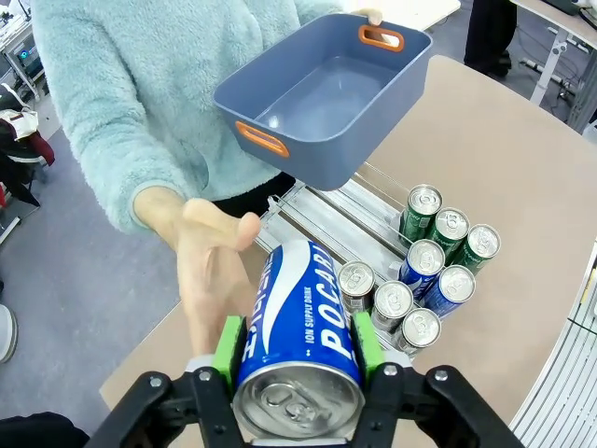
Give me the range from the camera to the point at (48, 271).
=> 65.8 inches
please estimate depth for the point at (397, 235)
=> 23.2 inches
What distance is the point at (252, 270) from the camera at?
=> 23.8 inches
